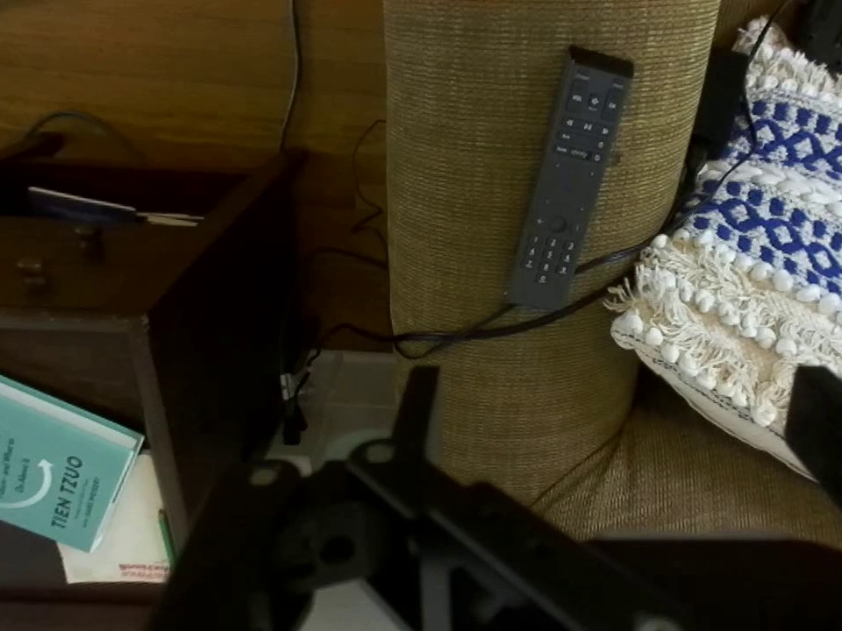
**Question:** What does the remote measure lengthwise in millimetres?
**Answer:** 179 mm.

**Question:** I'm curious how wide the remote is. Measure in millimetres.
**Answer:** 45 mm.

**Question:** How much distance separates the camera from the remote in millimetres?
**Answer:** 437 mm.

